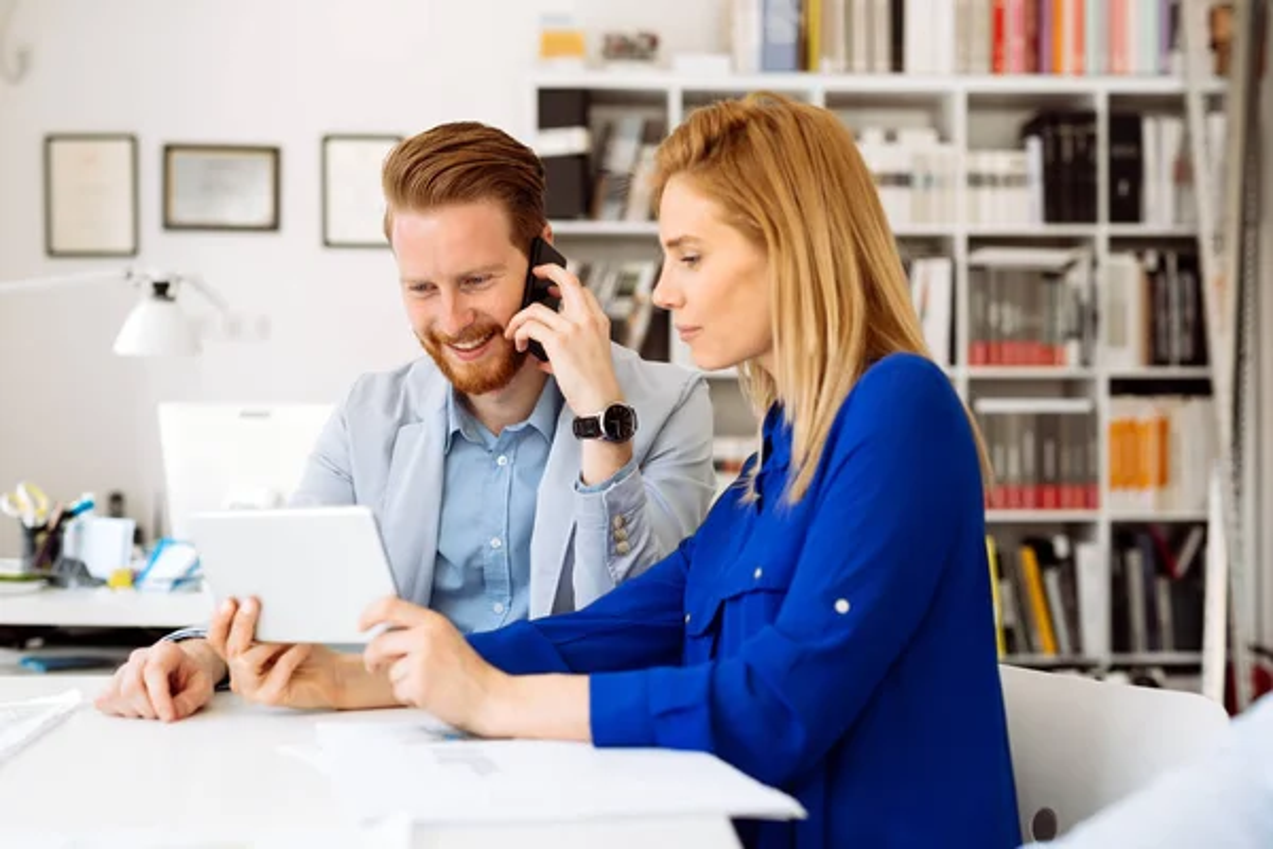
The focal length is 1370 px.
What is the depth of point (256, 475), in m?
2.848
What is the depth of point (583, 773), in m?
0.983
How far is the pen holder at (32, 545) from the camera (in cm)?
298.5
